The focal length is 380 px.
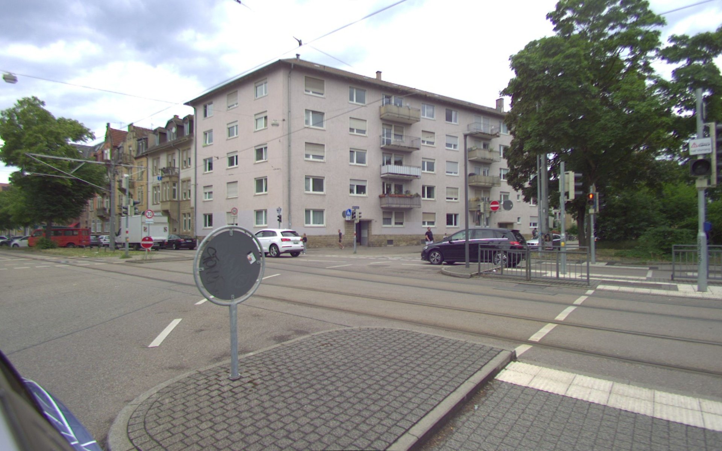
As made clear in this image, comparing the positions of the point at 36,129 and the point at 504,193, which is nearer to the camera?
the point at 36,129

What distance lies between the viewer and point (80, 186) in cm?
3429

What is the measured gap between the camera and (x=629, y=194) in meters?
27.5

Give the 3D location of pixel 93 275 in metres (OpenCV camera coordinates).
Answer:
(-9.67, 1.84, 13.84)

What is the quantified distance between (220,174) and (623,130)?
3372cm

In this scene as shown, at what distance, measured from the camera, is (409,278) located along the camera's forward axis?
38.8 ft

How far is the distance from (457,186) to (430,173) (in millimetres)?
4192

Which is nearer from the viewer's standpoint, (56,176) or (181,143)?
(56,176)

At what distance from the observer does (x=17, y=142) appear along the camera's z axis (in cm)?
3109

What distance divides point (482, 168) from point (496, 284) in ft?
125

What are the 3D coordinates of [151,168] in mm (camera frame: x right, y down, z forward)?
(-26242, -6966, 48365)

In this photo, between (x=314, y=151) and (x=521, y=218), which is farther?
(x=521, y=218)

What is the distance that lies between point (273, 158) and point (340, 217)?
25.9ft

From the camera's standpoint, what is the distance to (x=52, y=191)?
32302mm

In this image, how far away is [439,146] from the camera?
41.6 metres

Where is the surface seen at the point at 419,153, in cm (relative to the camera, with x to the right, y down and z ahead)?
(688, -737, 4002)

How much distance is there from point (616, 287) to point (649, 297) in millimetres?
1097

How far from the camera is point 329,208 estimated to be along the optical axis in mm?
34254

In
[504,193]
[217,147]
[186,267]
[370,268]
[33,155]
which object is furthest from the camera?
[504,193]

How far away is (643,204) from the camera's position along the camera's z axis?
27142 mm

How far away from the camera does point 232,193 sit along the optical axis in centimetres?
3690

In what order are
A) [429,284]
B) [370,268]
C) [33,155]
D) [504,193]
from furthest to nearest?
1. [504,193]
2. [33,155]
3. [370,268]
4. [429,284]

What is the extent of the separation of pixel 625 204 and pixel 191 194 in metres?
40.3
